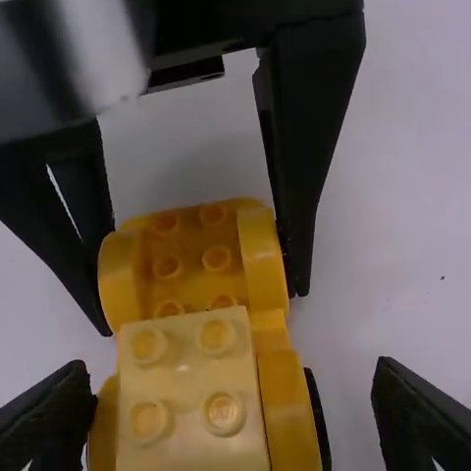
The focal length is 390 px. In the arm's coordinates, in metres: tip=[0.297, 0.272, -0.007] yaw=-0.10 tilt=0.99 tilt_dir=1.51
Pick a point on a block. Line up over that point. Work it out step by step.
Block: pixel (190, 416)
Going straight down, the gripper lands at: (232, 381)
Error right in the image: about -0.009 m
Error up in the image: about -0.009 m
Image right, in the arm's axes = (cos(yaw), sin(yaw)) = (cos(-0.10), sin(-0.10)) = (0.995, -0.100)
Image up, in the arm's axes = (-sin(yaw), cos(yaw)) = (0.100, 0.995)
Move = error right * image right + error up * image up = -0.009 * (0.995, -0.100) + (-0.009) * (0.100, 0.995) = (-0.010, -0.008) m
Goal = tip + move = (0.297, 0.272) + (-0.010, -0.008) = (0.287, 0.264) m
Distance to move = sqrt((-0.010)^2 + (-0.008)^2) = 0.013 m
Lined up already (within 0.02 m)? 0.013 < 0.02, so yes
